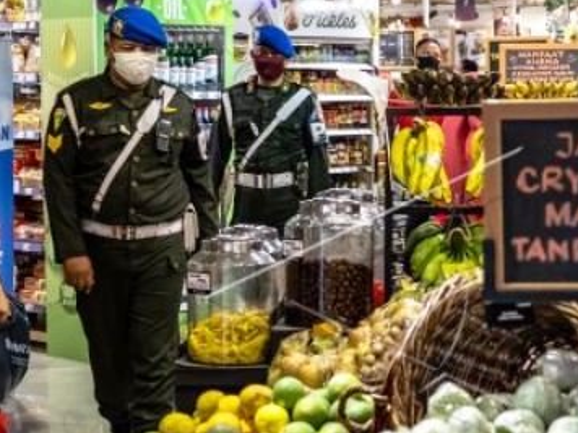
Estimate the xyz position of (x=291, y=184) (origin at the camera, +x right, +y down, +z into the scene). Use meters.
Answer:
(0.01, -0.18, 9.09)

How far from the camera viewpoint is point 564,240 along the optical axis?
109 inches

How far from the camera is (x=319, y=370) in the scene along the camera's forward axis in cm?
493

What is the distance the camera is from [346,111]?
15227 millimetres

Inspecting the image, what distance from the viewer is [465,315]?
3.41 m

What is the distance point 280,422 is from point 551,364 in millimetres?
1005

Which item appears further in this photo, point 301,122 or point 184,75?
point 184,75

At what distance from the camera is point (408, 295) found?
551cm

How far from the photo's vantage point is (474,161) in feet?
20.7

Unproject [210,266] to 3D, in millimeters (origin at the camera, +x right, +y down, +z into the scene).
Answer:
(-289, 185, 6126)

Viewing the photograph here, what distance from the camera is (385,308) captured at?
539cm

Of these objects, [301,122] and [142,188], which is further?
[301,122]

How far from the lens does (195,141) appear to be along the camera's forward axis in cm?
680

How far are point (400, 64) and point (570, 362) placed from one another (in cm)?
2023

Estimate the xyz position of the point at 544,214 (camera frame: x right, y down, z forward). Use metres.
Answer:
(0.43, 0.00, 2.77)

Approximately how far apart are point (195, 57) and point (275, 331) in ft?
18.0

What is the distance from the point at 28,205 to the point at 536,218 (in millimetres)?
9032

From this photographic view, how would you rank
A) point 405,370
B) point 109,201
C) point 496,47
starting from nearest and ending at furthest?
point 405,370
point 109,201
point 496,47

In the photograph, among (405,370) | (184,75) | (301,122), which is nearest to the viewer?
(405,370)

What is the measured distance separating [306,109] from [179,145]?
2459 mm

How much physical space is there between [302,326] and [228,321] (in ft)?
1.10

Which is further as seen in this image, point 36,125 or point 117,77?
point 36,125

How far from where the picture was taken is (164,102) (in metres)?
6.61
